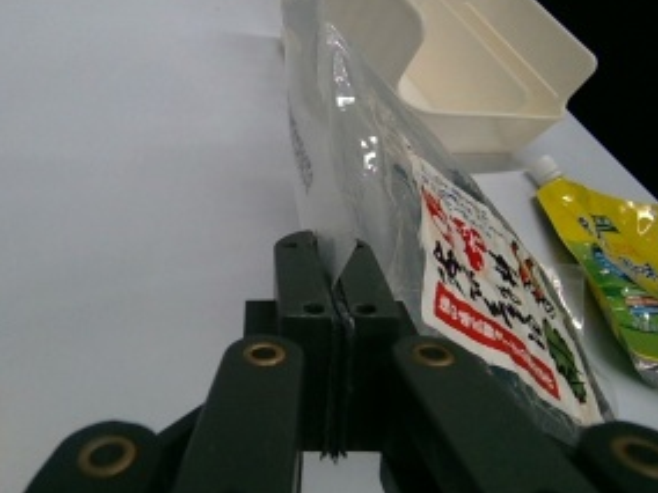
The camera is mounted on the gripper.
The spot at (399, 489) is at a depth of 7.4 centimetres.
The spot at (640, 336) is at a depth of 32.8 centimetres.
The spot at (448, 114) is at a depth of 31.5 centimetres.
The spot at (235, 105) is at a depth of 30.3 centimetres.
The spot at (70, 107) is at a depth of 23.3 centimetres.
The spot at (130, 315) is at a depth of 18.4 centimetres.
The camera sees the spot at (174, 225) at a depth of 22.2 centimetres.
